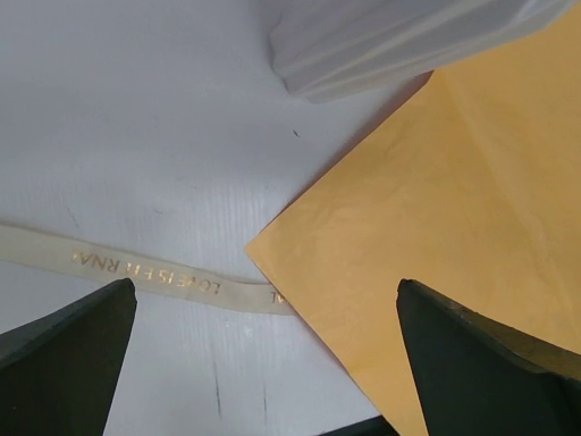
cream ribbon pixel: (x=132, y=267)
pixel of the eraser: Not visible.
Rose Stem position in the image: Rose Stem not visible.
